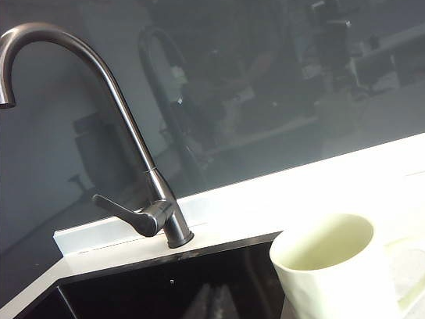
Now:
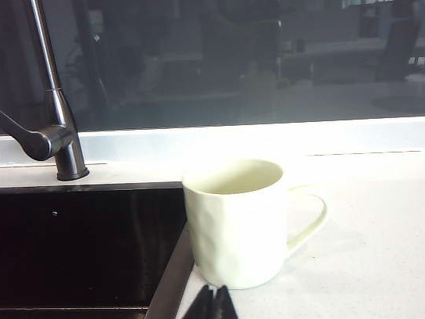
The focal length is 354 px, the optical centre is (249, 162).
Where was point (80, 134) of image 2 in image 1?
[178, 200]
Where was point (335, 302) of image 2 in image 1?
out of view
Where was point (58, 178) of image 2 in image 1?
[169, 246]
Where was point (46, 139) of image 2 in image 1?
[151, 217]
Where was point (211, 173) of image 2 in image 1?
[298, 237]
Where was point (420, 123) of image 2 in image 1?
out of view
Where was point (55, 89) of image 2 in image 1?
[151, 169]
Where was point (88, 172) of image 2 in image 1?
[193, 235]
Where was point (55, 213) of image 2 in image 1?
[172, 281]
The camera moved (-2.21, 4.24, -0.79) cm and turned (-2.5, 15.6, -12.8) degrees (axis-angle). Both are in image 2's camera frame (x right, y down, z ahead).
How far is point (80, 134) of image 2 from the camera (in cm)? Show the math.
Same point in image 1: (178, 200)
Lens distortion: small
Corrected for the turn = (178, 200) rotated by (2.5, -15.6, 12.8) degrees = (64, 158)
Disparity in y = 158 - 134 = 24 px
Pixels from centre = 158 - 162 = -4 px
Depth = (focal length * move down - pixels from centre * move ahead) / disparity = (354 * 4.24 - (-4) * (-0.79)) / 24 = (1500.96 - 3.16) / 24 = 1497.8 / 24 = 62.4 cm
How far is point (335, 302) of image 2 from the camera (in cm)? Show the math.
Same point in image 1: out of view, so can't triangulate
Depth by eye ≈ 28.4 cm
